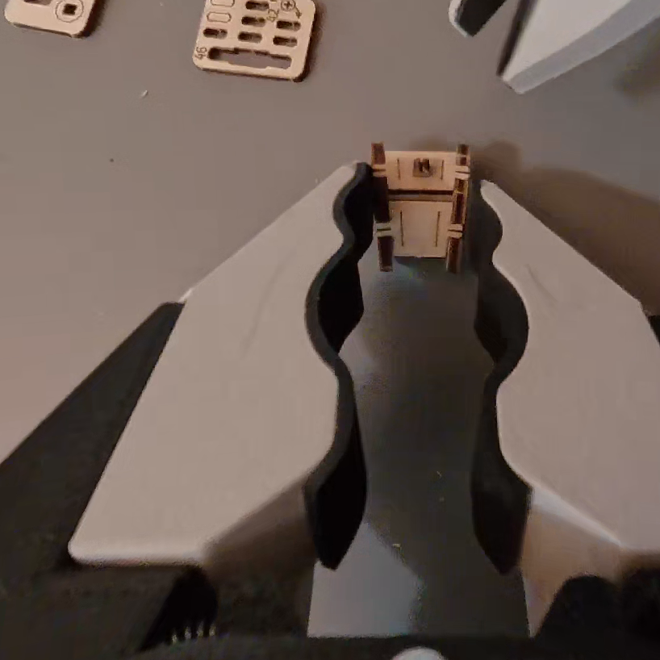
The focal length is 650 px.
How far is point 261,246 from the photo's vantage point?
0.109 metres

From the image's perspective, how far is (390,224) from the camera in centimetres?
13.7

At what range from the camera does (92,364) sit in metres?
0.162

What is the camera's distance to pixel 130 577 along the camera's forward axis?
0.229 ft

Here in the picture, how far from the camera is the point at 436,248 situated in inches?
5.44

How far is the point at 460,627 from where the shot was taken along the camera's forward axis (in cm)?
14.1
